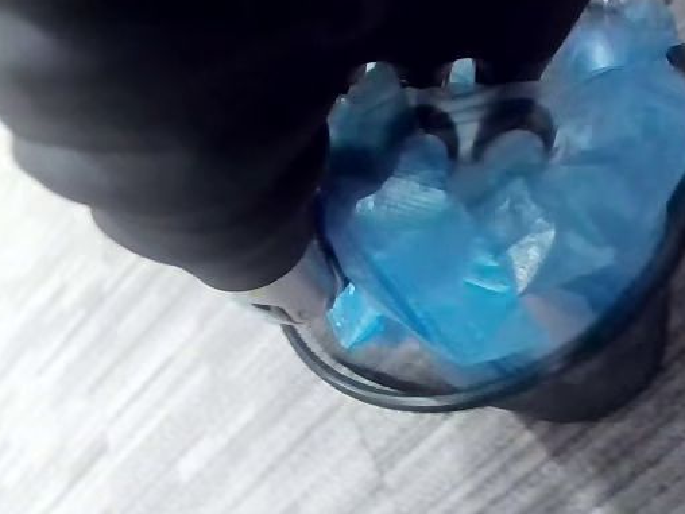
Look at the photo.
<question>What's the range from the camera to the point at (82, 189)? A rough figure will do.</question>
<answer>Approximately 7 cm.</answer>
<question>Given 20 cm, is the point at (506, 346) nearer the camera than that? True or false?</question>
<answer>True.</answer>
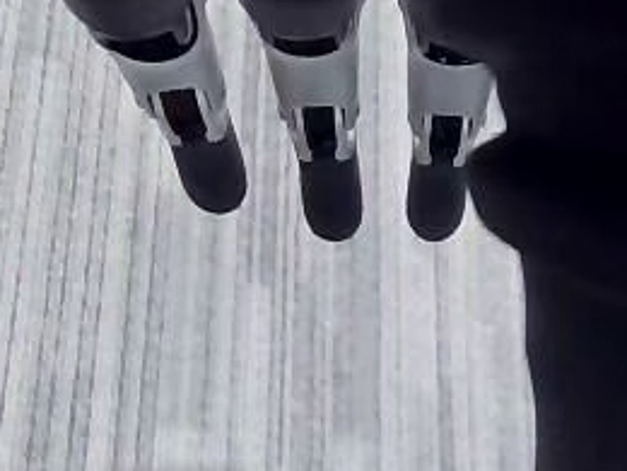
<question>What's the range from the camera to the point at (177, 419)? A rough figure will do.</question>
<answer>Approximately 40 cm.</answer>
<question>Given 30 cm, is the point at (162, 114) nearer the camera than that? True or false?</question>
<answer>True.</answer>
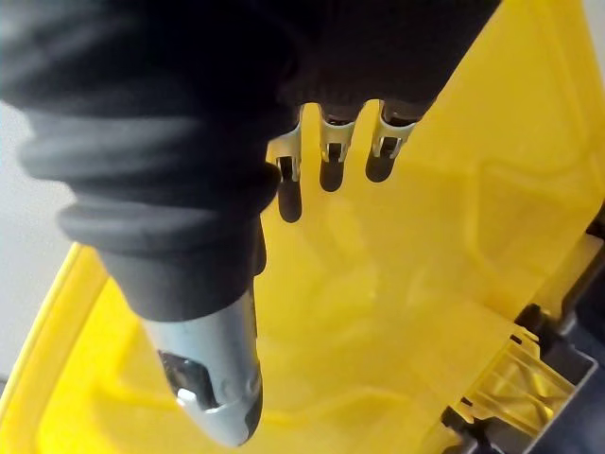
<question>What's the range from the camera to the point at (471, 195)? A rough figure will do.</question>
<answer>Approximately 24 cm.</answer>
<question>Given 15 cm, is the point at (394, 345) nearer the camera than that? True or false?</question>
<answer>False.</answer>
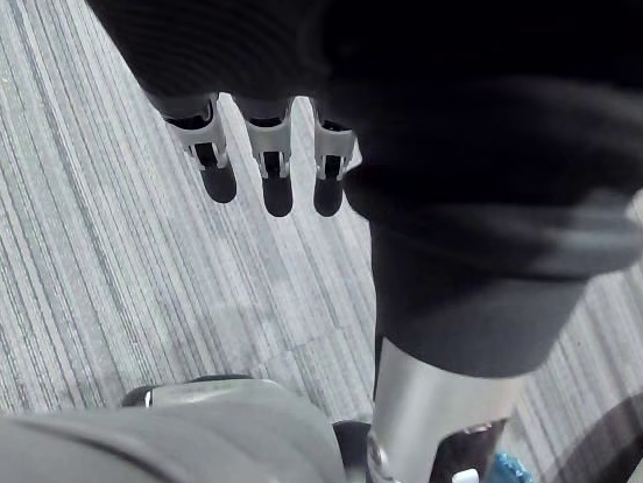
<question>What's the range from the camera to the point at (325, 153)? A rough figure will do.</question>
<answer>Approximately 14 cm.</answer>
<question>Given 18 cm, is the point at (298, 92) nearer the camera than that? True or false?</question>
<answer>True.</answer>
